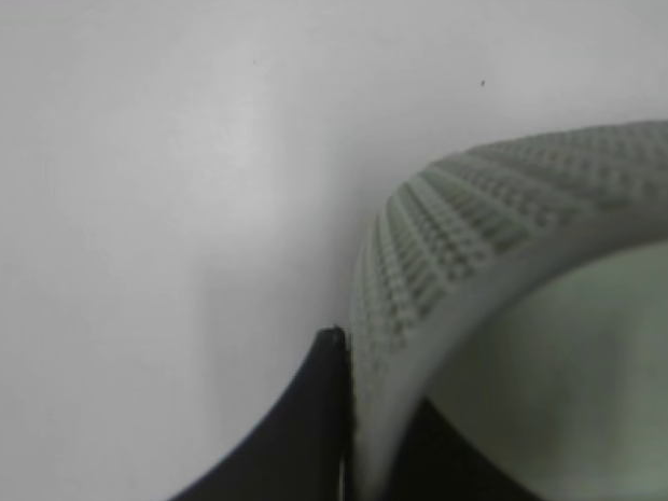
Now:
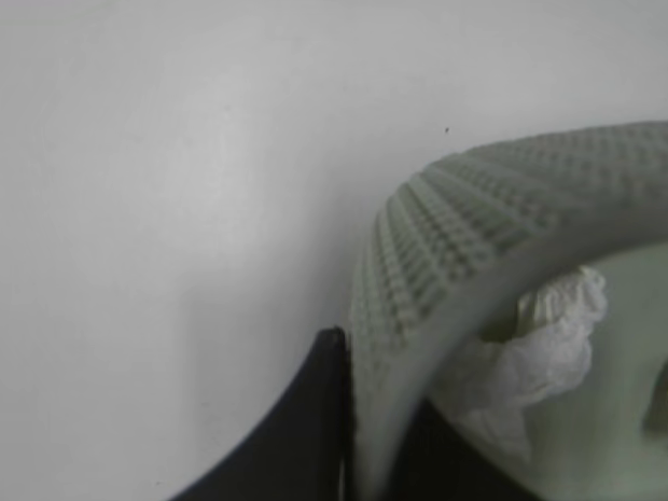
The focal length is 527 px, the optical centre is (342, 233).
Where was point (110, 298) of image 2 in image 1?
[139, 259]
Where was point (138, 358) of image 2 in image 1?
[168, 318]
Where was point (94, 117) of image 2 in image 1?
[119, 74]
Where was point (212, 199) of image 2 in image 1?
[240, 158]
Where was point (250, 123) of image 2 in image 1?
[277, 78]
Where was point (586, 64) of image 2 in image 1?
[633, 10]
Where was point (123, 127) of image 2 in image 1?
[148, 84]
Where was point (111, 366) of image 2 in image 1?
[142, 326]
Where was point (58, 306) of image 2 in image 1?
[89, 266]
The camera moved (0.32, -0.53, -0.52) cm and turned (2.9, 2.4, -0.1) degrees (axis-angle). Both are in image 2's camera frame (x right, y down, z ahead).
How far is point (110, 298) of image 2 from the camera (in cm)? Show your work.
Same point in image 1: (139, 259)
Lens distortion: small
Without the rotation = (139, 259) rotated by (-2.9, -2.4, 0.1) degrees = (112, 286)
Parallax in y = 286 - 298 = -12 px
Pixels from centre = 286 - 233 = 53 px
Depth = (focal length * move down - pixels from centre * move ahead) / parallax = (527 * (-0.53) - 53 * (-0.52)) / (-12) = (-279.31 - (-27.56)) / (-12) = -251.75 / (-12) = 21.0 cm
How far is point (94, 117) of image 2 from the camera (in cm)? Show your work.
Same point in image 1: (119, 74)
Lens distortion: small
Without the rotation = (119, 74) rotated by (-2.9, -2.4, 0.1) degrees = (96, 100)
Parallax in y = 100 - 117 = -17 px
Pixels from centre = 100 - 233 = -133 px
Depth = (focal length * move down - pixels from centre * move ahead) / parallax = (527 * (-0.53) - (-133) * (-0.52)) / (-17) = (-279.31 - 69.16) / (-17) = -348.47 / (-17) = 20.5 cm
